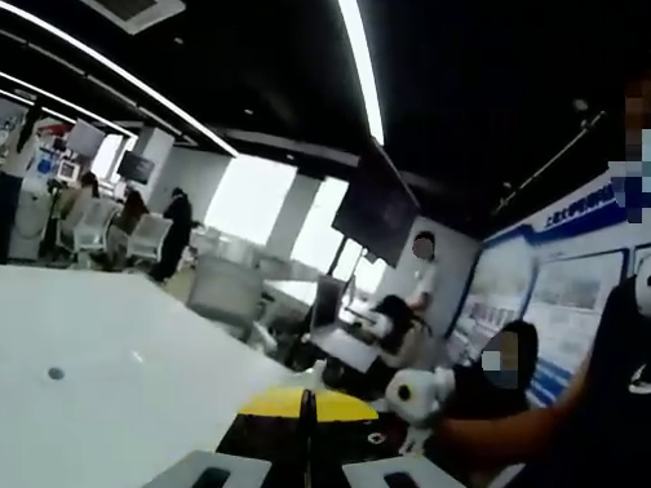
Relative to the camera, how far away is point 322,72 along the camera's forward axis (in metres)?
2.495

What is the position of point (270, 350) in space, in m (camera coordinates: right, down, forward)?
(-0.299, 0.584, 1.403)

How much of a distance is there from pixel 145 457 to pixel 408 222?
132.1 cm

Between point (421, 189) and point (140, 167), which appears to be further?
point (421, 189)

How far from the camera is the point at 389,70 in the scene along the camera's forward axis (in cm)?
207.4

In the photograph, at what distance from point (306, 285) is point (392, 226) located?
217.9cm

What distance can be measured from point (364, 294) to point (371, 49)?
3786mm

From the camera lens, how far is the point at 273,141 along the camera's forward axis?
14.538 feet

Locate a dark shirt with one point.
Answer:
[645, 400]

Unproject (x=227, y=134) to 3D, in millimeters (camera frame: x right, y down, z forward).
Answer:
(-1785, -2066, 4596)

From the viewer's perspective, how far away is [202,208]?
18.172 feet

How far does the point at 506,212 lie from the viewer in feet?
11.176

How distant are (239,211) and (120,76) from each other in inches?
145.32

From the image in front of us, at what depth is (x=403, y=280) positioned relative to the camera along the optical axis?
4.517m

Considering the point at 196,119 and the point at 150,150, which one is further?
the point at 150,150

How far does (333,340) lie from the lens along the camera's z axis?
3.541ft

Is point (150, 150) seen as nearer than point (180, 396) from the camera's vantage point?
No

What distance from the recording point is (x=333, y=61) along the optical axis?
226.8 cm
